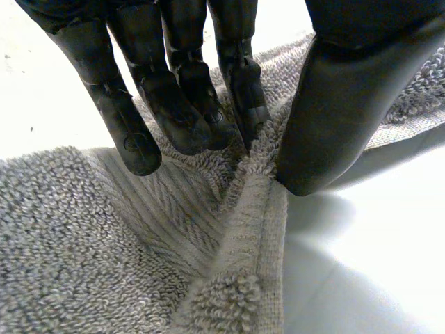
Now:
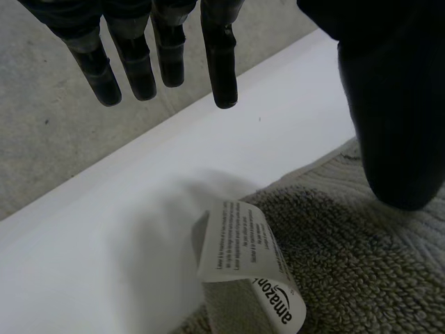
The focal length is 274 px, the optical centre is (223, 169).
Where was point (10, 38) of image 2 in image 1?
out of view
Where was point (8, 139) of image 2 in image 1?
out of view
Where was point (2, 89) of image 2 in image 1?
out of view
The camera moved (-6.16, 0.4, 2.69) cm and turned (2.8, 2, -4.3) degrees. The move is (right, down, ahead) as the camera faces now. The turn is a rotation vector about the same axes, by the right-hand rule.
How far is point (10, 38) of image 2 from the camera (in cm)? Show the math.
Match in image 1: out of view, so can't triangulate
Depth by eye ≈ 40.7 cm
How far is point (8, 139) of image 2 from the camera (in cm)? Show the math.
Match in image 1: out of view, so can't triangulate
Depth by eye ≈ 42.1 cm
